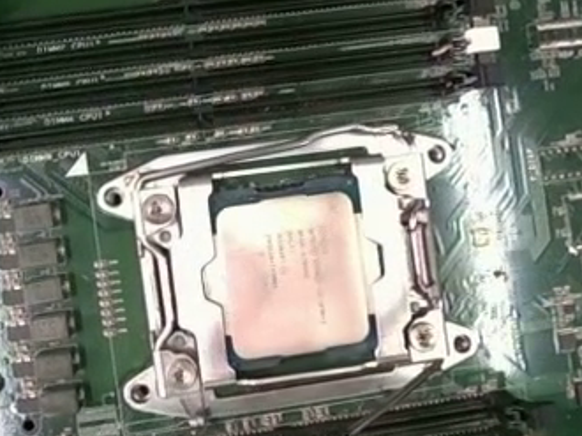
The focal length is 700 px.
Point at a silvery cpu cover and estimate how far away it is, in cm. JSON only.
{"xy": [179, 288], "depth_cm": 19.5}
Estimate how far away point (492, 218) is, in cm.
20.8
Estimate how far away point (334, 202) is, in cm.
19.6
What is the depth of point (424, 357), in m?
0.200
